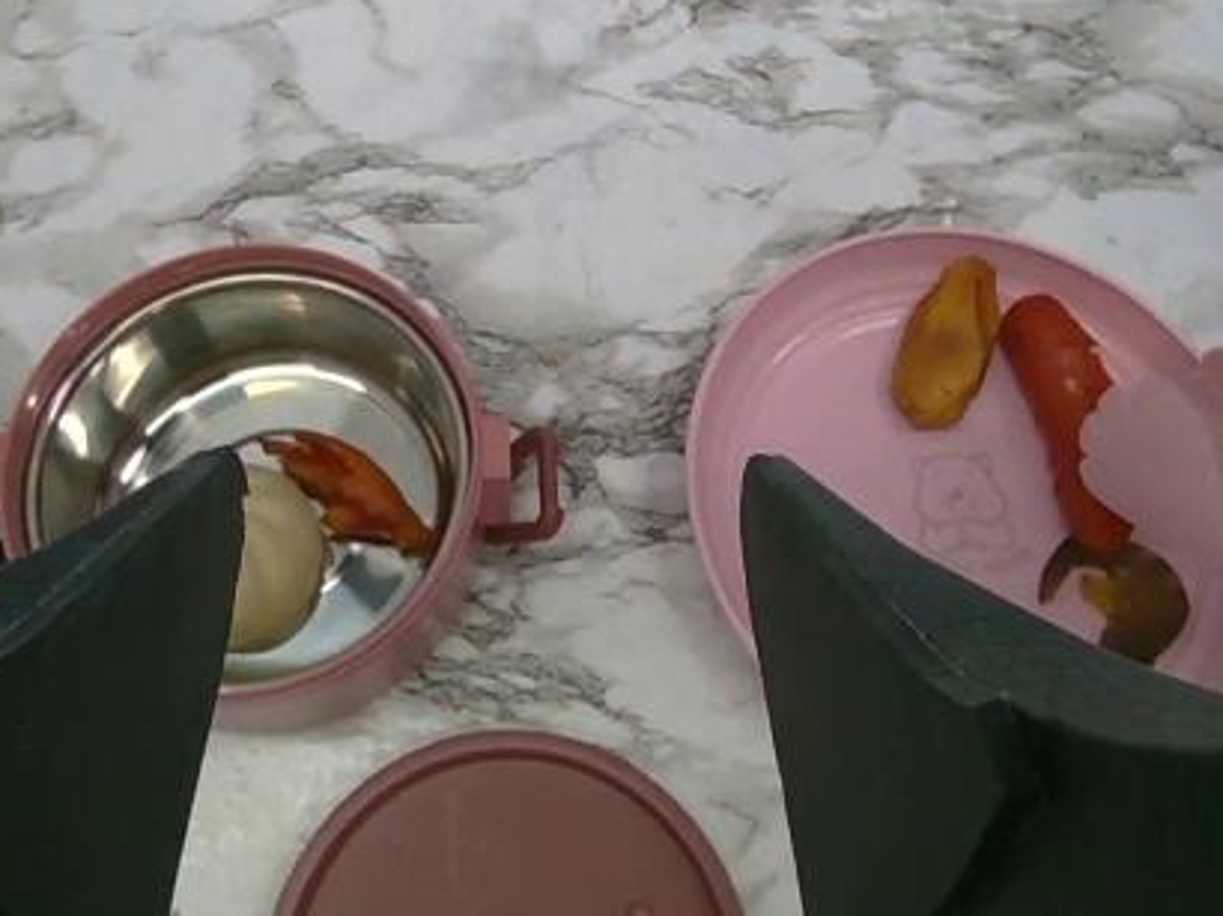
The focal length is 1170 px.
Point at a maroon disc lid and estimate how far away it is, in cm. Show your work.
Pixel: (505, 884)
Endpoints: (287, 884), (729, 884)
Span in the image = 729 - 287 = 442 px
Actual span ≈ 13.2 cm
Distance = focal length · actual span / span in the image = 1170 · 13.2 / 442 = 34.9 cm
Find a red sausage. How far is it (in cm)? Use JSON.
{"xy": [1048, 347], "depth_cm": 41.8}
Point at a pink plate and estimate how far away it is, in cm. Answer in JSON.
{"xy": [794, 386], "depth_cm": 43.3}
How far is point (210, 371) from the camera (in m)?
0.405
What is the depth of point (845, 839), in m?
0.100
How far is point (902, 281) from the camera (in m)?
0.448
